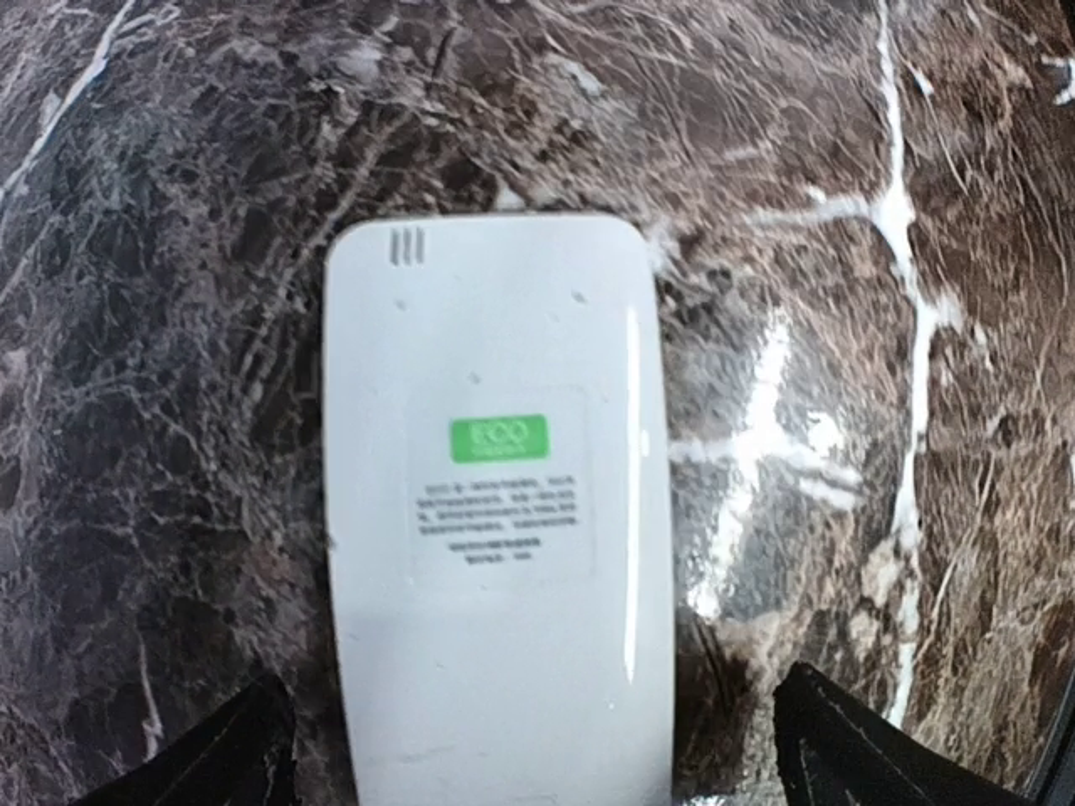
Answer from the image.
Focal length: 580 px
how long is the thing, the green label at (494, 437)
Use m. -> Around 0.015 metres, longest side.
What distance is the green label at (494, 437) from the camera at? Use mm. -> Somewhere near 87 millimetres.
